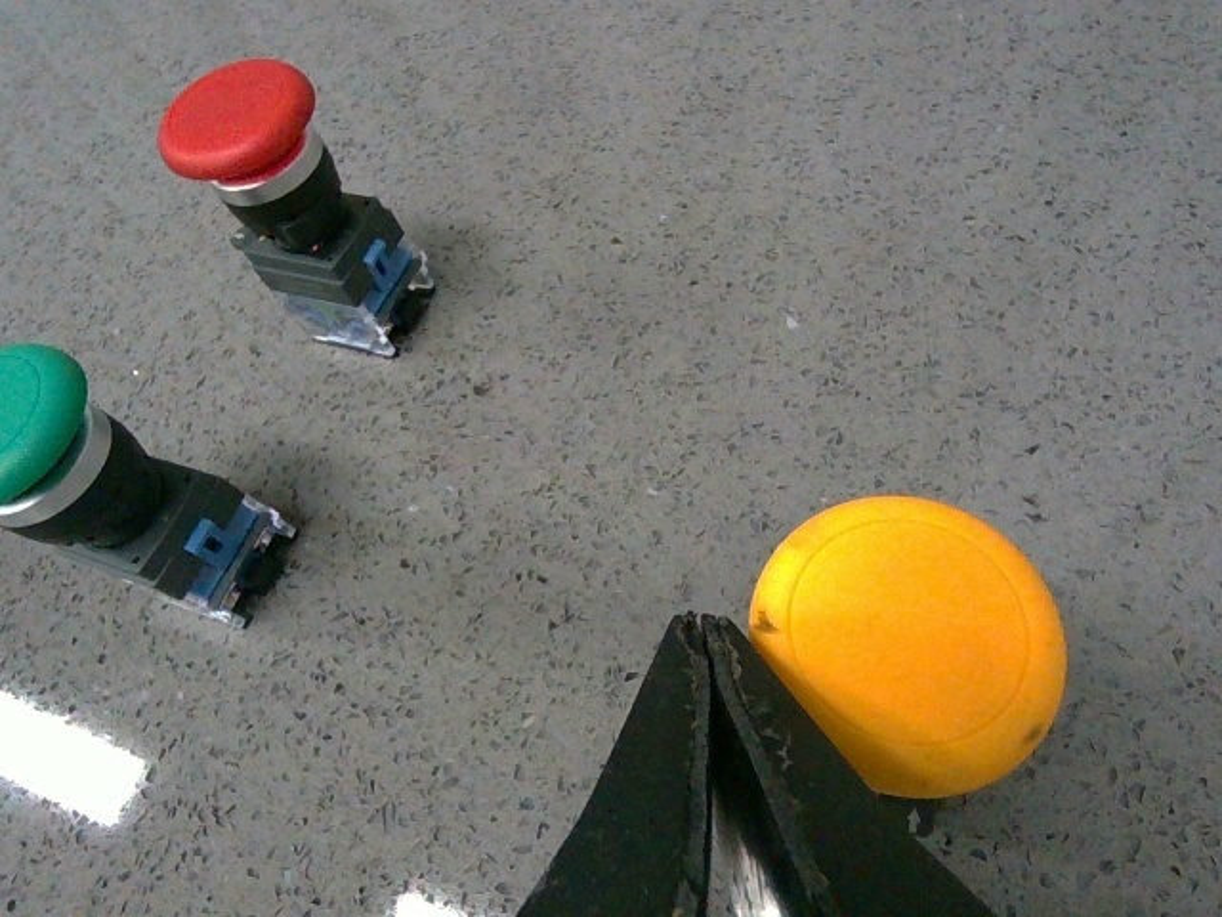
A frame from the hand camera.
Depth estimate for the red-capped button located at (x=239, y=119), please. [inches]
6.8
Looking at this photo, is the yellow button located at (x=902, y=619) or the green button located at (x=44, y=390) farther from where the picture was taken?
green button
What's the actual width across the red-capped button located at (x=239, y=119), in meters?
0.035
